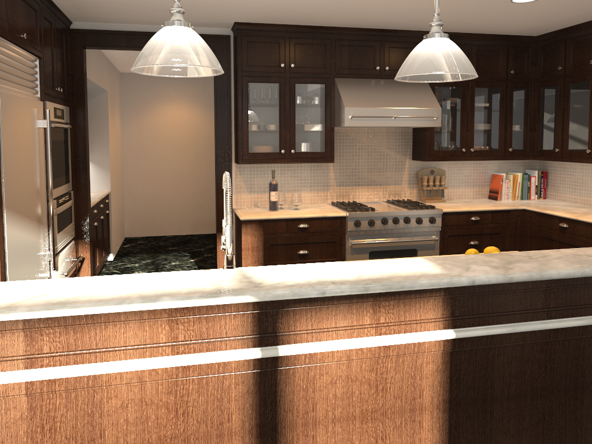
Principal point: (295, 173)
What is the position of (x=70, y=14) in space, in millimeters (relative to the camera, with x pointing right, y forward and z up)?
(-1858, 4202, 1309)

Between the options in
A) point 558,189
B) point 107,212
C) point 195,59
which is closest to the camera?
point 195,59

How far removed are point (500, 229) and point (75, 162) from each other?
3.99m

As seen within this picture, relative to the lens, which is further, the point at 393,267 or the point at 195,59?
the point at 393,267

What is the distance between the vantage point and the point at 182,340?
1585 mm

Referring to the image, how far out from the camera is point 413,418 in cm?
178

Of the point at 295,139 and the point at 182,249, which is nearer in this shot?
the point at 295,139

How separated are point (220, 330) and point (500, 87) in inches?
174

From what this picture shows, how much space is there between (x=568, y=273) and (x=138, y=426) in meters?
1.56

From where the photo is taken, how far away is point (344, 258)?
4.55m

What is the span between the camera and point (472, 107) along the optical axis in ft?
16.6

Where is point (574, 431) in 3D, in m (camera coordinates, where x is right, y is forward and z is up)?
(1.06, 1.94, -0.98)

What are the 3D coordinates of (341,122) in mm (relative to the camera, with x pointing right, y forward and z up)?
(406, 4568, 456)

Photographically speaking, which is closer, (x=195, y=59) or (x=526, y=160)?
(x=195, y=59)

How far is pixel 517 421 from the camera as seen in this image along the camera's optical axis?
74.1 inches

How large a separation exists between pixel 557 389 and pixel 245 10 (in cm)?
332

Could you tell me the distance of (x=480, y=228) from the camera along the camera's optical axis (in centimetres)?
484

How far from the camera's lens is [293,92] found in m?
4.66

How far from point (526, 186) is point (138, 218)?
18.6ft

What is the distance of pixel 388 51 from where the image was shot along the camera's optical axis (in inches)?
190

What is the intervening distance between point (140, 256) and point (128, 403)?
545 centimetres

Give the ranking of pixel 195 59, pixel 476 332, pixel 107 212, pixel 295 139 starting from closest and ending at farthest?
1. pixel 195 59
2. pixel 476 332
3. pixel 295 139
4. pixel 107 212

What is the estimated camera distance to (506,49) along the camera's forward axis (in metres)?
5.11
